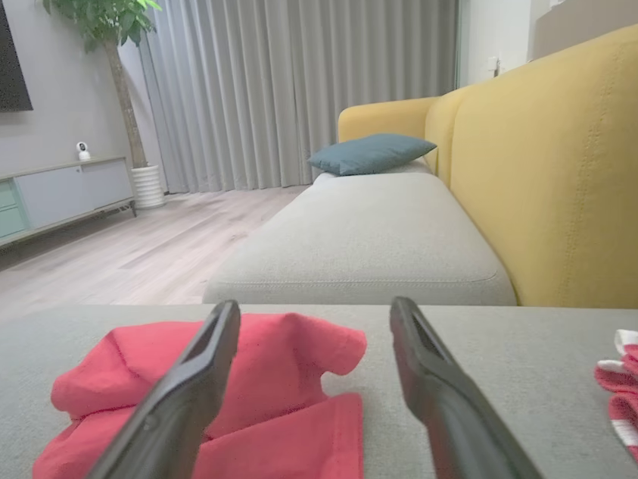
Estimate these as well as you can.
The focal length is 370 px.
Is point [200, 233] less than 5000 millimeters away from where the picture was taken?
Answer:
Yes.
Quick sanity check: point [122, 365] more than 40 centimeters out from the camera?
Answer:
No.
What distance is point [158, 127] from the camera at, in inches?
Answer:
Around 158.4 inches.
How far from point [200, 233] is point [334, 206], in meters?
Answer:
Around 1.596 meters.
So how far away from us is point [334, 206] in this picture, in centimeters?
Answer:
Around 101.8 centimeters.
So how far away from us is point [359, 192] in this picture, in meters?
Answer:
Around 1.194 meters.
